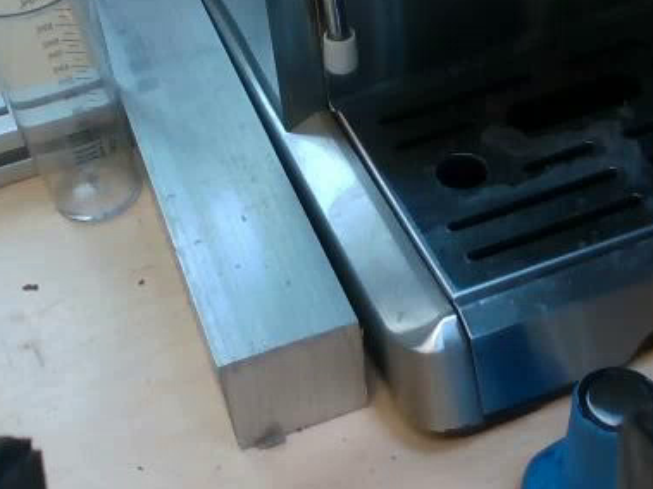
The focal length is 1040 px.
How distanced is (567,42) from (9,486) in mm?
369

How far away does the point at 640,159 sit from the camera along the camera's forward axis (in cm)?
38.3

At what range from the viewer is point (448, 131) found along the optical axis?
0.404m

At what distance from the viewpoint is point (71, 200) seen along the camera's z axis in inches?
18.23

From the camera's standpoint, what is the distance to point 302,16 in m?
0.391

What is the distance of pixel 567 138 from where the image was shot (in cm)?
39.4

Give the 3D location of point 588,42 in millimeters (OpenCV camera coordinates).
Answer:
(107, -83, 433)

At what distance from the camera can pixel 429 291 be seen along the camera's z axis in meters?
0.351

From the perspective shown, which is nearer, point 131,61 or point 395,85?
point 395,85

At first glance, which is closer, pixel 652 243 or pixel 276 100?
pixel 652 243

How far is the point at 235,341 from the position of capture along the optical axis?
0.350 metres

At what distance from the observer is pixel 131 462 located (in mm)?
383

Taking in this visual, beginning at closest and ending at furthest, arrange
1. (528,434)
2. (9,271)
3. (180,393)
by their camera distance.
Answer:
(528,434) < (180,393) < (9,271)

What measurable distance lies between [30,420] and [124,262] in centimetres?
8.4

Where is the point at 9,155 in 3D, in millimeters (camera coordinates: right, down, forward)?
(-147, -41, 484)

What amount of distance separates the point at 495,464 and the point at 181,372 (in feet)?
0.414

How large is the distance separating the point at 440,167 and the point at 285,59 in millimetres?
73
